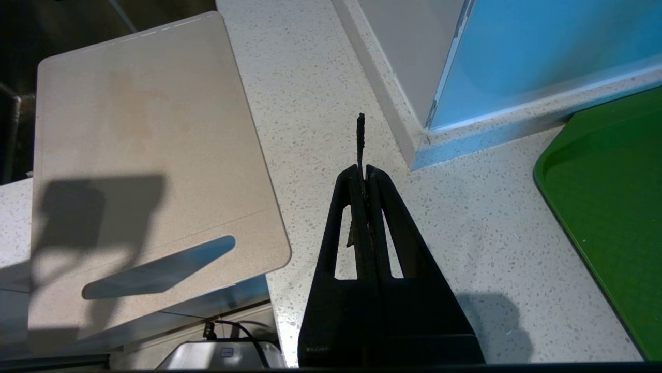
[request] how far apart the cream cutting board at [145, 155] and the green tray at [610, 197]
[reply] 0.513 m.
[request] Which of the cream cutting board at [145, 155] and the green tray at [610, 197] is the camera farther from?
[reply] The cream cutting board.
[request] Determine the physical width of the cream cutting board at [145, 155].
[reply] 0.265 m.
